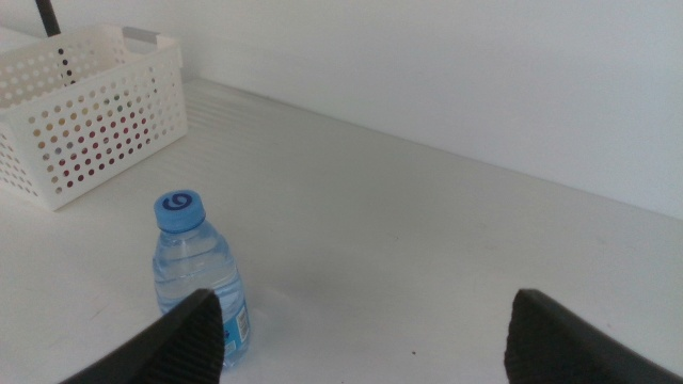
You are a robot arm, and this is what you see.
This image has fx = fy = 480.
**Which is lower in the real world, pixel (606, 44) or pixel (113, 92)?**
pixel (113, 92)

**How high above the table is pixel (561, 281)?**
0 millimeters

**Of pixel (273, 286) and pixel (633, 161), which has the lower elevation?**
pixel (273, 286)

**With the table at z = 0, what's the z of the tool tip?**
272 millimeters

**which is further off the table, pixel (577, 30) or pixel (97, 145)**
pixel (577, 30)

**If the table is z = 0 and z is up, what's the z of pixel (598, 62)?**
164 millimeters

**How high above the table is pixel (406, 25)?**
166 millimeters

